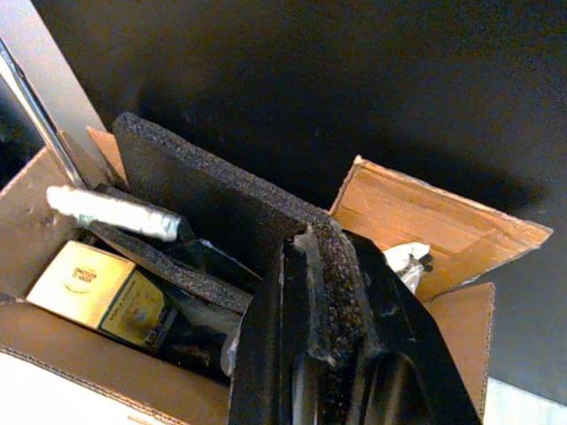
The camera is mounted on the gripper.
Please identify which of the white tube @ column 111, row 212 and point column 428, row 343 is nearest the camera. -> point column 428, row 343
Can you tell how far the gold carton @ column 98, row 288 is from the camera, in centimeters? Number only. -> 37.6
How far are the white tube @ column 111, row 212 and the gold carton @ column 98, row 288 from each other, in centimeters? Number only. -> 8.0
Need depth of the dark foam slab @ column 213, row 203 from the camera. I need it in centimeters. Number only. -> 36.2
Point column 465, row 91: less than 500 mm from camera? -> Yes
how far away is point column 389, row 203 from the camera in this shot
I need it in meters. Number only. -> 0.279
